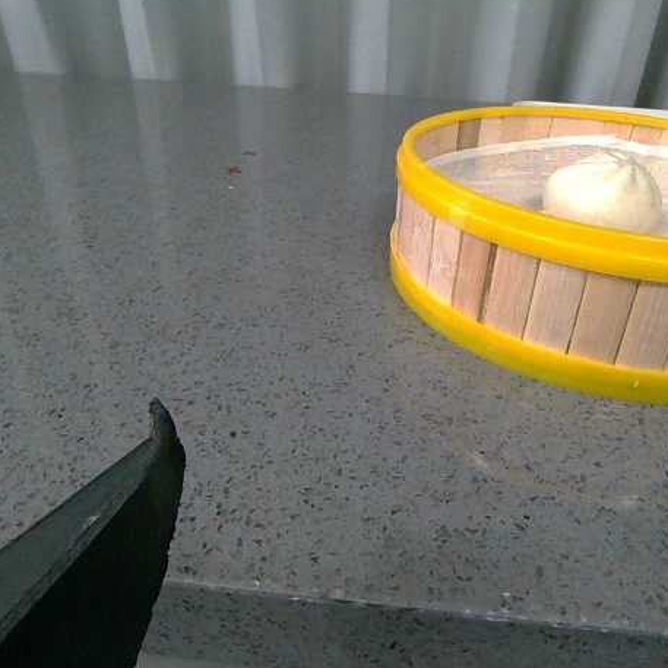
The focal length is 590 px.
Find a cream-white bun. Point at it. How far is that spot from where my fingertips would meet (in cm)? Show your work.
Where the fingertips would meet: at (420, 448), depth ≈ 10.2 cm
Cream-white bun: at (605, 189), depth ≈ 28.0 cm
Forward = object depth − fingertip depth = 28.0 − 10.2 = 17.8 cm
Right of the fingertips ≈ 10.5 cm
Down from the fingertips ≈ -8.7 cm
Total distance = √(forward² + right² + down²) = √(17.8² + 10.5² + (-8.7)²) = 22.4 cm
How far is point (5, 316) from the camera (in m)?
0.263
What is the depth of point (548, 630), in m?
0.151
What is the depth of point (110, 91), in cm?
73.0
